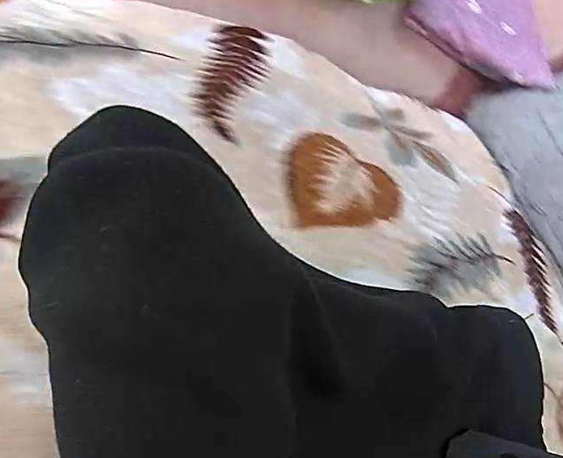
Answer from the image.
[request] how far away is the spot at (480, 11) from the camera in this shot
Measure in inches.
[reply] 25.9
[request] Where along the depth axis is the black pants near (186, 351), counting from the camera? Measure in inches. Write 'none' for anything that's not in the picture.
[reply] 3.7
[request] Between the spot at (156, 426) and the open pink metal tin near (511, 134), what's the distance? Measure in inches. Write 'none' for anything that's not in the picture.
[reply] none
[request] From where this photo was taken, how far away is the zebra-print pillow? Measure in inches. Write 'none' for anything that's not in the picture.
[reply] none
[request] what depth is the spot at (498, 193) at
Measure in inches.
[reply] 26.1
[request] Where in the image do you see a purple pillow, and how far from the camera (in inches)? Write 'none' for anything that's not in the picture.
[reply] (484, 14), 26.1 inches
